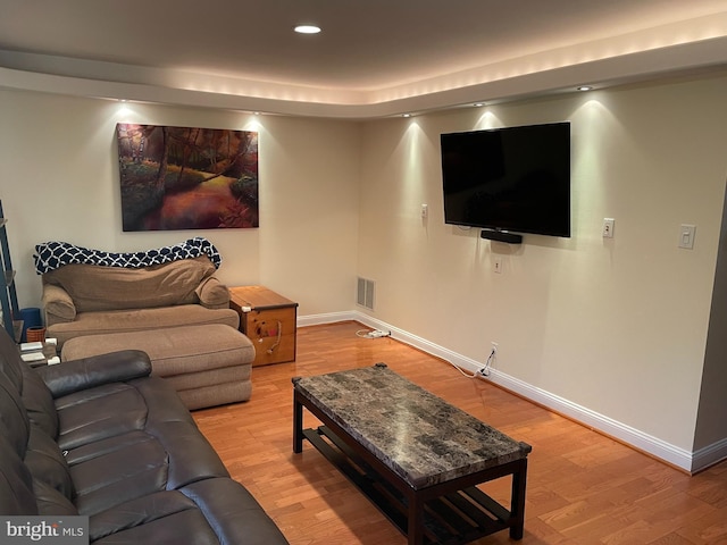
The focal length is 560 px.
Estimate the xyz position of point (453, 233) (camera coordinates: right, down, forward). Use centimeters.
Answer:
(74, -32, 460)

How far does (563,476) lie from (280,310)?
248 cm

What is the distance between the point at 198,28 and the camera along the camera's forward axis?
3166 millimetres

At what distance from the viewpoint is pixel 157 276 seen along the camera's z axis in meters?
4.61

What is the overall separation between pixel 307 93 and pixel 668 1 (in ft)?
10.7

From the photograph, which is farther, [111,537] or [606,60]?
[606,60]

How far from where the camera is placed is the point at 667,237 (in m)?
3.08

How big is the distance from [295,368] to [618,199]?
2676 millimetres

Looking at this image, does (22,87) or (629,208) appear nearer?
(629,208)

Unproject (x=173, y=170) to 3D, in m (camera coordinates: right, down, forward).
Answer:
(-1.63, -0.87, 4.82)

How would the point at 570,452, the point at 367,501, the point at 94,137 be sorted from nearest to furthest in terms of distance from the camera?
the point at 367,501 → the point at 570,452 → the point at 94,137

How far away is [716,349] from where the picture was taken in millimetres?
3006

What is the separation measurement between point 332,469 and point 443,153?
258 cm

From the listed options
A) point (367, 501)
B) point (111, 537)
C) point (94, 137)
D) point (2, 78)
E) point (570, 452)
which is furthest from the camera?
point (94, 137)

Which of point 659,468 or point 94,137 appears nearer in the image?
point 659,468

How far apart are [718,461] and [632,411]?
1.66ft

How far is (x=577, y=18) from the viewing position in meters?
2.86

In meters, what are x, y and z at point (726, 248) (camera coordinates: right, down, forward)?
(1.87, -0.13, 2.89)

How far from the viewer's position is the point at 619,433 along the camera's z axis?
11.1ft

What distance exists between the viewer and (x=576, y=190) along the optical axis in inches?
140

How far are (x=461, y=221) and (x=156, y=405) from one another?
2.68 m

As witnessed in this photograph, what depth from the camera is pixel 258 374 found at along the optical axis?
4395 mm

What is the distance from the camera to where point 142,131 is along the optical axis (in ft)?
15.2
